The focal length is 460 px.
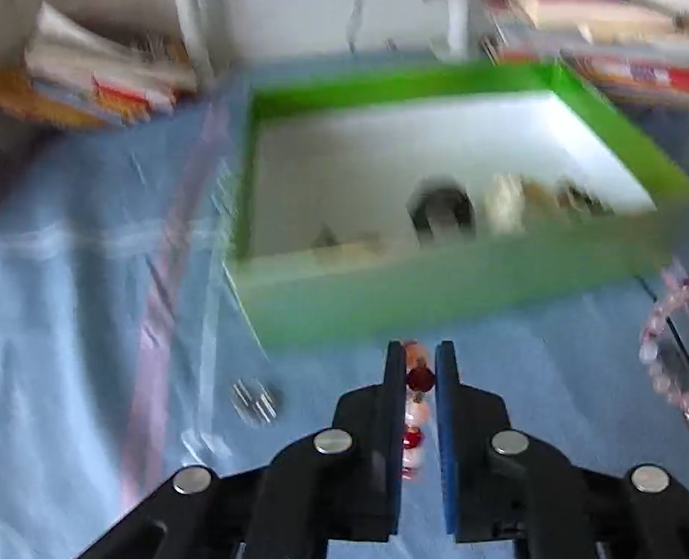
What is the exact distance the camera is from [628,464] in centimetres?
18.8

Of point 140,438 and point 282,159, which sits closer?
point 140,438

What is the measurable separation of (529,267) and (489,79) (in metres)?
0.207

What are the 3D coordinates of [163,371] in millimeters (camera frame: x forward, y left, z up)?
(264, 113, -58)

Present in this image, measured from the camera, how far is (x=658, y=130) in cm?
36.0

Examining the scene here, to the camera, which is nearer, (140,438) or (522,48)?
(140,438)

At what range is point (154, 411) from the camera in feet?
0.805

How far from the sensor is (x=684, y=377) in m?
0.210

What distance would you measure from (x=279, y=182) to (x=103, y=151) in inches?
9.85

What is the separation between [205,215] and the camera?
357mm

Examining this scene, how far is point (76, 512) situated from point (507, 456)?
250 mm

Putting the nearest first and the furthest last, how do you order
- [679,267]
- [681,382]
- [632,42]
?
1. [681,382]
2. [679,267]
3. [632,42]

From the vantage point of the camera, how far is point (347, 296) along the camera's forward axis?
229 millimetres

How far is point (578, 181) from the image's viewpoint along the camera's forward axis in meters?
0.338

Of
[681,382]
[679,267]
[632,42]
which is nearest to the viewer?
[681,382]

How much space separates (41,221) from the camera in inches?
15.10

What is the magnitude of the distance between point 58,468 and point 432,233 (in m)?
0.288

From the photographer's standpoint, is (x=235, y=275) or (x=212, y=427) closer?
(x=235, y=275)

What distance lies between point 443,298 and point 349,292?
0.052 meters

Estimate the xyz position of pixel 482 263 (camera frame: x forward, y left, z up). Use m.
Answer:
(0.222, -0.069, 0.008)

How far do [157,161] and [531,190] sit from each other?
0.349 m

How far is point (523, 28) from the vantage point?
36.9 centimetres

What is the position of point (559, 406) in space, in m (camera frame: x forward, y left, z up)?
(0.218, -0.113, -0.071)
